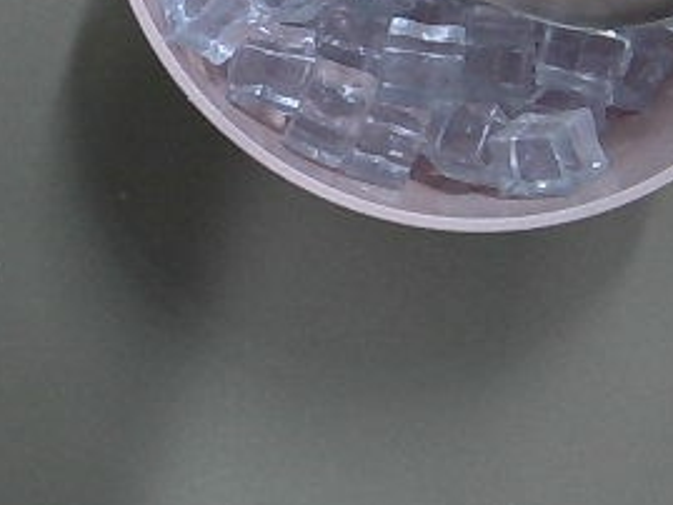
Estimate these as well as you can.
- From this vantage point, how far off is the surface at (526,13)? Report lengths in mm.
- Around 338 millimeters.
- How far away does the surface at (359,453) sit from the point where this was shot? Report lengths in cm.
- Approximately 40.6 centimeters.
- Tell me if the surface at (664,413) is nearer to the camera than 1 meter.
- yes
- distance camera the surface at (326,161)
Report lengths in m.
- The depth is 0.362 meters.
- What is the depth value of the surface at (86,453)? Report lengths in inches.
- Approximately 15.6 inches.
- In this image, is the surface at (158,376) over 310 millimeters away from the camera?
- yes
